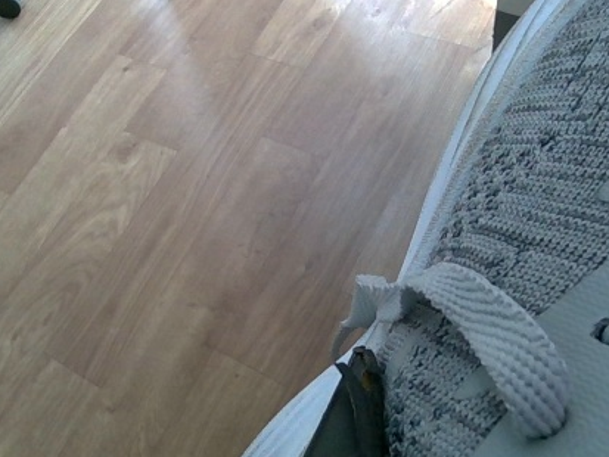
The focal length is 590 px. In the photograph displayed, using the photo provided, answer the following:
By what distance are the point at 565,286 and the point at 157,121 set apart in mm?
805

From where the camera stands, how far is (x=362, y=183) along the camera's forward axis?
69.0cm

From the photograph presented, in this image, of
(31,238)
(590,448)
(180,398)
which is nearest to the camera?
(590,448)

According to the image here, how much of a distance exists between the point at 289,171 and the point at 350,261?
0.149 m

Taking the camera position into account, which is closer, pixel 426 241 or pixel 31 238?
pixel 426 241

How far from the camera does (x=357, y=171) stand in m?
0.699

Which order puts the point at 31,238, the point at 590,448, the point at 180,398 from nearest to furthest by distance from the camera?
the point at 590,448 → the point at 180,398 → the point at 31,238

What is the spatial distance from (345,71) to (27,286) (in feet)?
1.635

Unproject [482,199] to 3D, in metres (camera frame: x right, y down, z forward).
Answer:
(0.029, -0.005, 0.096)

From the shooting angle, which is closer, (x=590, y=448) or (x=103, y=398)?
(x=590, y=448)

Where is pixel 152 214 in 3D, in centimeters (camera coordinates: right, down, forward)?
(-19.2, -1.8, 75.6)

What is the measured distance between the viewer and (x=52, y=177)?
0.832 m

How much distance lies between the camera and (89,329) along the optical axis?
2.333 feet

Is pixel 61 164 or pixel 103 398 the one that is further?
pixel 61 164

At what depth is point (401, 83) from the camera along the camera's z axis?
2.459 feet

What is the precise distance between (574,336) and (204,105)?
78.5cm

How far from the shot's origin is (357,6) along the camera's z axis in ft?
2.765

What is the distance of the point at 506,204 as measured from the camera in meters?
0.091

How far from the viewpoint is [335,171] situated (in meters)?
0.710

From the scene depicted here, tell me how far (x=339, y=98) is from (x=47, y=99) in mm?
459

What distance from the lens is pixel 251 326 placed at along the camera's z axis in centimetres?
65.2

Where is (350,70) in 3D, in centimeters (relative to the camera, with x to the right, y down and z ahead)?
(6.1, -20.9, 78.2)

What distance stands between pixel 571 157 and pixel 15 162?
904 millimetres
